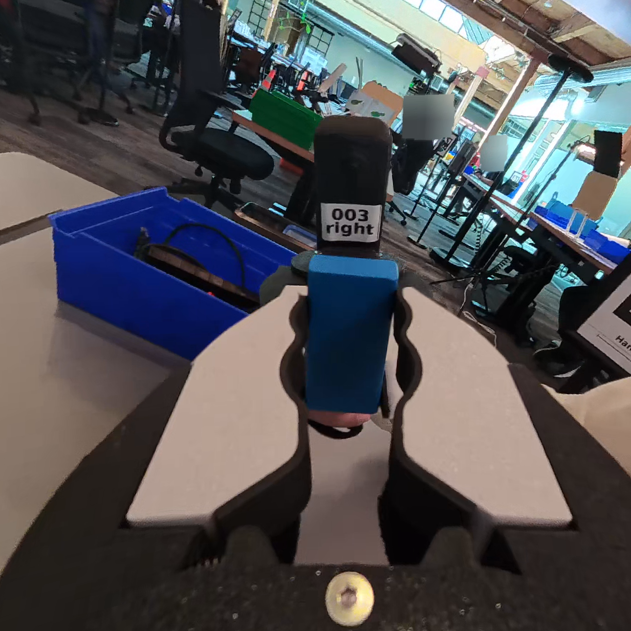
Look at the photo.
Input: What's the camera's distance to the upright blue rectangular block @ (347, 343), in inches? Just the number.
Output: 5.5
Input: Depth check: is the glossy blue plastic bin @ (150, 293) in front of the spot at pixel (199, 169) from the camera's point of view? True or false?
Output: True
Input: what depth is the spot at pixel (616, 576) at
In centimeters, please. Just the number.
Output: 5.0
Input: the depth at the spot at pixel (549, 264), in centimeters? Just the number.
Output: 270.9
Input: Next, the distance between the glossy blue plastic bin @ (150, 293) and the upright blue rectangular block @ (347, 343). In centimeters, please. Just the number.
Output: 35.6
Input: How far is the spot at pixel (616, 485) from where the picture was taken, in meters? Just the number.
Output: 0.061
